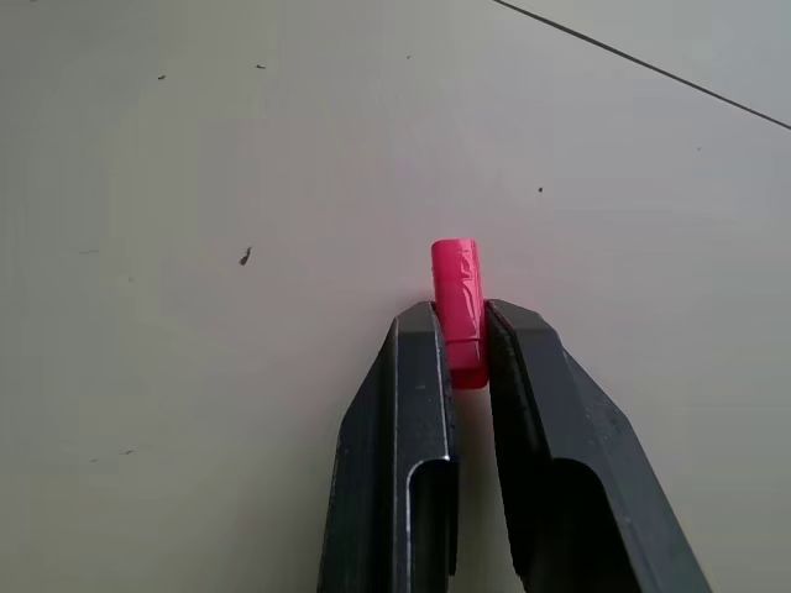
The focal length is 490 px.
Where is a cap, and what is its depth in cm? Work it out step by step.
Location: (457, 300)
Edge pixels: (453, 239), (469, 388)
Apparent size = sqrt((469 - 453)**2 + (388 - 239)**2) = 150 px
Physical size ~ 3.1 cm
Distance from the camera = focal length * physical size / apparent size = 490 * 3.1 / 150 = 10.1 cm
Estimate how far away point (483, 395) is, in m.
0.106
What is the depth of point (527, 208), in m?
0.136
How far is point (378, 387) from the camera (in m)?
0.072
